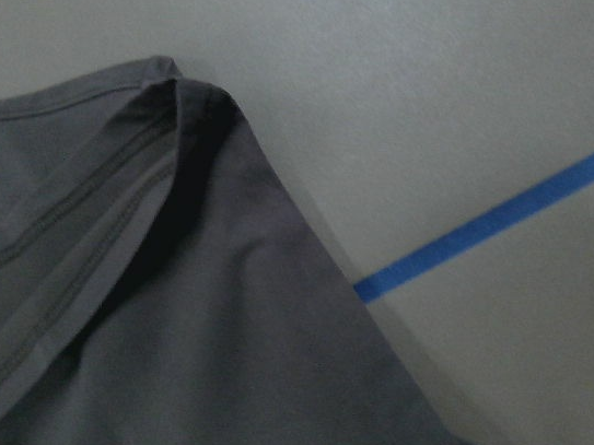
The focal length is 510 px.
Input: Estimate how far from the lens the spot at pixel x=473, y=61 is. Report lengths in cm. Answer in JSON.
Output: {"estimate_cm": 21.1}
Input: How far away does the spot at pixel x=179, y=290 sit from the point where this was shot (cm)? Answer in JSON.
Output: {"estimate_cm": 23.3}
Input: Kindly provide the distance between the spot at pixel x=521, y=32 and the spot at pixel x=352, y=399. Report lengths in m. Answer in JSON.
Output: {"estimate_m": 0.167}
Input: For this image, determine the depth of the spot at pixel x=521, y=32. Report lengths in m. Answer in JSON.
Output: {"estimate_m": 0.207}
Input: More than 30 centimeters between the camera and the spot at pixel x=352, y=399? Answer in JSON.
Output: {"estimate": false}
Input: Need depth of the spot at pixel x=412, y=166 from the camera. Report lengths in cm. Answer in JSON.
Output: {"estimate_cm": 21.4}
